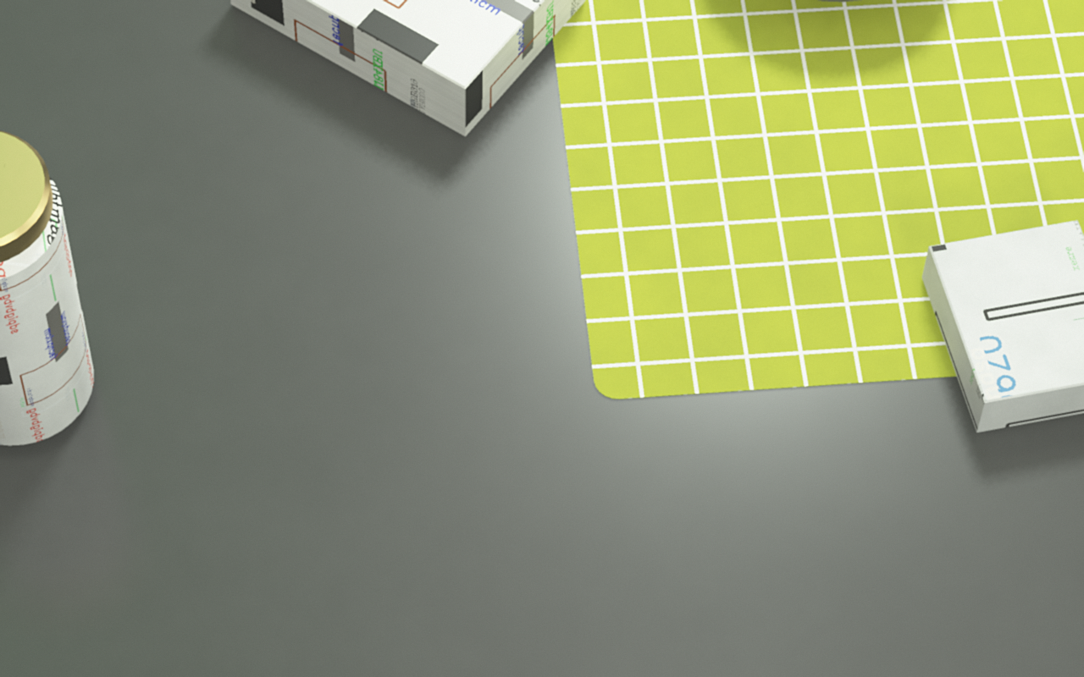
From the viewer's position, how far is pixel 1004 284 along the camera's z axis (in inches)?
53.17

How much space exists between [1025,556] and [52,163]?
0.483 metres

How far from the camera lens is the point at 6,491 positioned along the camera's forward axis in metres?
1.313

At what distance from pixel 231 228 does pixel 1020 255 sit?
360mm

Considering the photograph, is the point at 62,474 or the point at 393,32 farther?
the point at 393,32

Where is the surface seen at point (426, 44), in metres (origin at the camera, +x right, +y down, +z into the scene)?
(-0.054, -0.137, 1.405)

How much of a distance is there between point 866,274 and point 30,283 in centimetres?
38.9

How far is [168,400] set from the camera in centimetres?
134.0

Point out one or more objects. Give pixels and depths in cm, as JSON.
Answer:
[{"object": "box", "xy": [1013, 321], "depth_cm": 134.0}]

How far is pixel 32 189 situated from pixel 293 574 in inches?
8.04

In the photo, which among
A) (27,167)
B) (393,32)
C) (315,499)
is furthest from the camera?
(393,32)

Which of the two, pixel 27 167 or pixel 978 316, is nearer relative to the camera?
pixel 27 167

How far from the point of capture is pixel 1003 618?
1288mm

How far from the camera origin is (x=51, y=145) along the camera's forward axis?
1.416 m

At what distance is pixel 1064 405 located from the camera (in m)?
1.335

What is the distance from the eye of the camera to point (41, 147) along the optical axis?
1.415 m

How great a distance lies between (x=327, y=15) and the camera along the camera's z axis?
1.418 metres

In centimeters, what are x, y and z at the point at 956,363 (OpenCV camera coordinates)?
(18.5, 1.1, 135.1)
